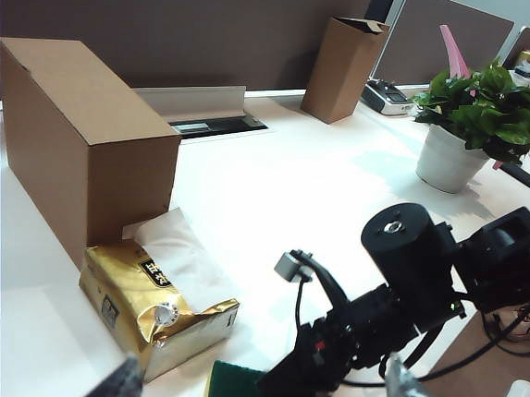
If this picture were projected onto a translucent screen, which side would the cardboard box at (93, 151) be on for someone watching from behind it: right or left? Right
Which border of the frame, left or right, lies nearest the cardboard box at (93, 151)? Left
If the tissue pack at (146, 315) were dragged vertically to the bottom of the photo, would the bottom-left quarter contain it? Yes
